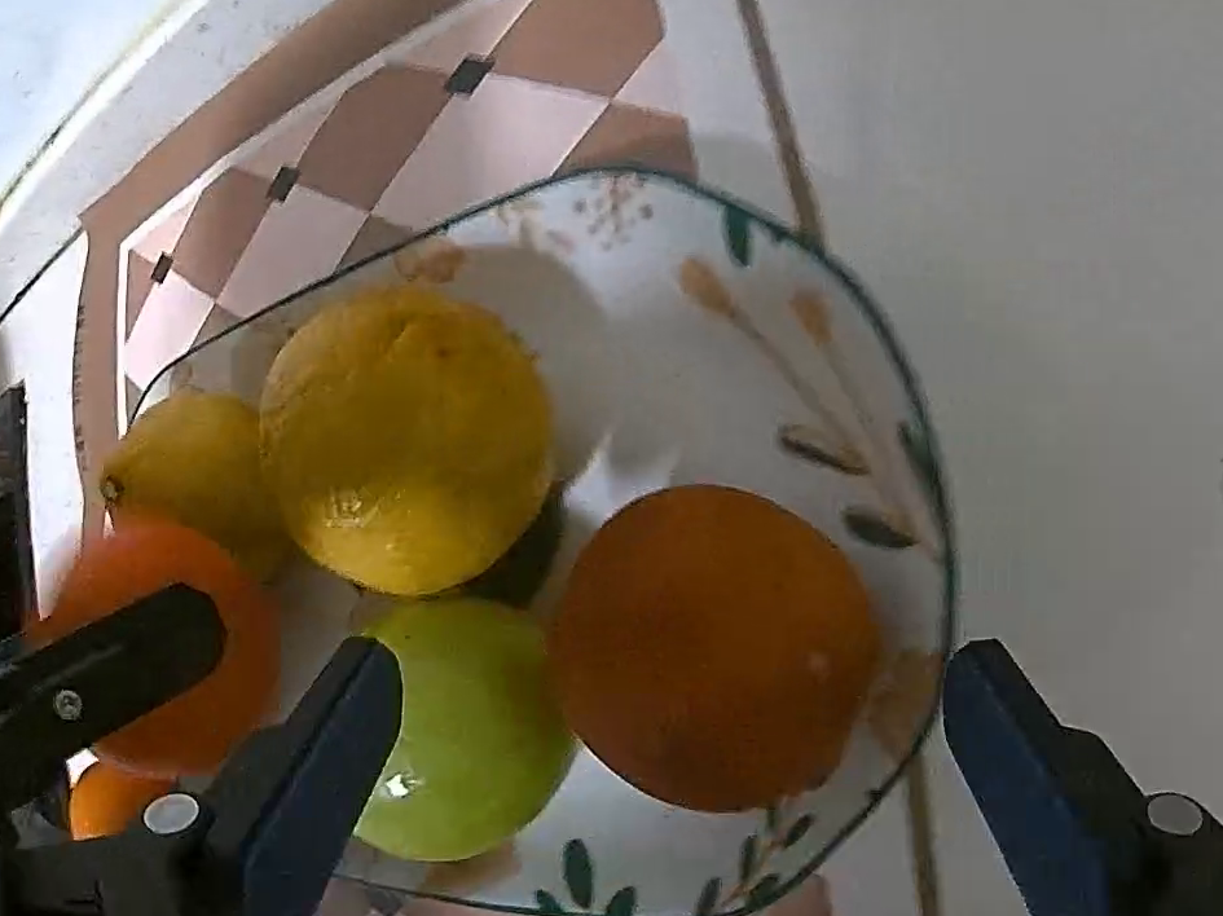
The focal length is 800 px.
If the green apple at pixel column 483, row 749 were picked up and set down at the orange at pixel column 713, row 632, it would have traveled across the image to the right.
The green apple lies, in relation to the floral plate at pixel column 699, row 346, on the left side of it in the image.
The floral plate at pixel column 699, row 346 is the target; the vertical direction the green apple needs to travel in the image is up.
Looking at the image, the floral plate at pixel column 699, row 346 is positioned relative to the orange at pixel column 713, row 632 in this vertical direction: up.
